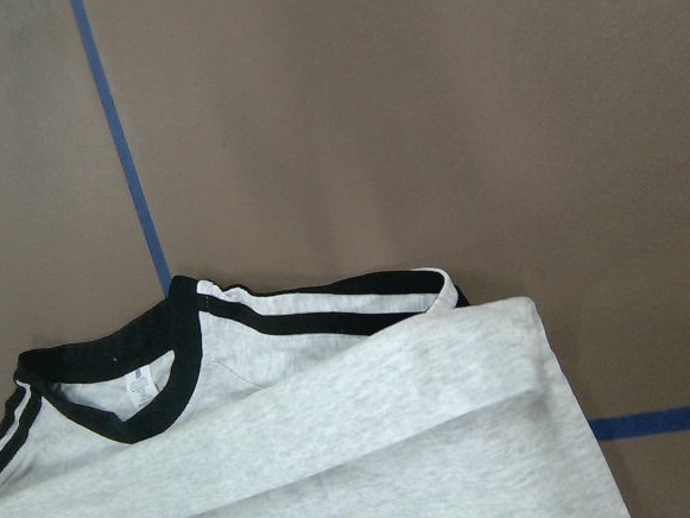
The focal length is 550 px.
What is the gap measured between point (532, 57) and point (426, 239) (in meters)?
0.089

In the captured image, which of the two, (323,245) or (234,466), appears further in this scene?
(234,466)

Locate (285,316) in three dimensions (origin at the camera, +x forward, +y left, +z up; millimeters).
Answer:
(293, 32, -31)

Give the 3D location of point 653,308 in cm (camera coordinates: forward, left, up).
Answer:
(21.8, -12.3, -2.0)

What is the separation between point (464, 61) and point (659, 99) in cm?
7.8

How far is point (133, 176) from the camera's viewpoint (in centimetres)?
33.8

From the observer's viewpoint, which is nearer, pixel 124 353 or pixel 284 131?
pixel 284 131

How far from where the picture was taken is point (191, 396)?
33.4 centimetres

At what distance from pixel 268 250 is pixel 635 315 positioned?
0.178 m

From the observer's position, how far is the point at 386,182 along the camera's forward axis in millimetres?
262

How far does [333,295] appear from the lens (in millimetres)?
278

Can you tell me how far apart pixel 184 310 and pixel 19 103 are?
198 millimetres

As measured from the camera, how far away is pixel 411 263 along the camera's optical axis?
26.1cm

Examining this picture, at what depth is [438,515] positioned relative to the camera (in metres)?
0.265

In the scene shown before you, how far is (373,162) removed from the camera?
26.3 cm

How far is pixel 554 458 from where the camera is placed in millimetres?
233

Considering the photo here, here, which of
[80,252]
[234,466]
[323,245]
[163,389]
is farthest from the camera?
[80,252]

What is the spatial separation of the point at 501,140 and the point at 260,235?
0.135m

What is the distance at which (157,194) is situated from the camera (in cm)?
33.1

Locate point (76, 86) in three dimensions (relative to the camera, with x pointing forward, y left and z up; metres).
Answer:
(0.351, 0.172, 0.111)

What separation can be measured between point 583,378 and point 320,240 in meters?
0.138

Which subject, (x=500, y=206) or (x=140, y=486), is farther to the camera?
(x=140, y=486)

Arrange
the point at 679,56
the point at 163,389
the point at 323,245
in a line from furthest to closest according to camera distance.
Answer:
the point at 163,389
the point at 323,245
the point at 679,56
